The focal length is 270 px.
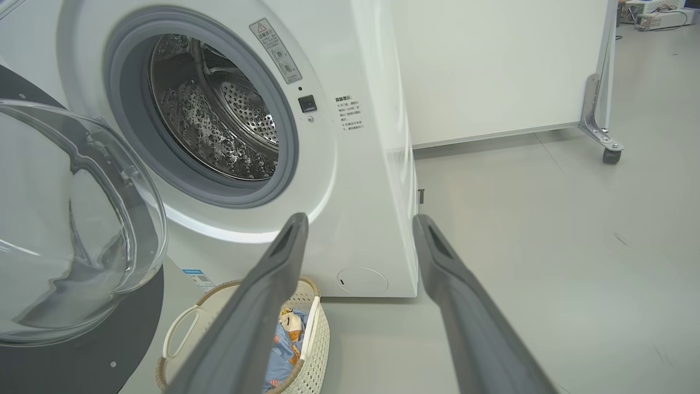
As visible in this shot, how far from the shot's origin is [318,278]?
0.58m

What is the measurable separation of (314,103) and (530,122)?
0.85 meters

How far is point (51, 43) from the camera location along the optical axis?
35.8cm

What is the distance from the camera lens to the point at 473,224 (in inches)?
28.51

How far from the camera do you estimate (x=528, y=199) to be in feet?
2.44

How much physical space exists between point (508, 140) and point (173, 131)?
1081 mm

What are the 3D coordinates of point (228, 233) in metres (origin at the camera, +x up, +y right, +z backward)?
(-0.080, -0.243, -0.554)

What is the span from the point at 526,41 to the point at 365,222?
748 mm

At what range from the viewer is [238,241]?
54.5 cm

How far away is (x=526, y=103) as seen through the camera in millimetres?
852

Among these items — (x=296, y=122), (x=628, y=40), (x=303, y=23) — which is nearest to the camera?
(x=303, y=23)

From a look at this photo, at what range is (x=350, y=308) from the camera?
0.61 m

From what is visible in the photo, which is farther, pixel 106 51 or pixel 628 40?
pixel 628 40

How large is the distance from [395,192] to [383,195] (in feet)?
0.07

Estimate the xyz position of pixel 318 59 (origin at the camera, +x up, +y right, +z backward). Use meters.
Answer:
(0.157, -0.033, -0.314)

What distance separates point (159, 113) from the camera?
1.665 ft

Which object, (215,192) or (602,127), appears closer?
(215,192)
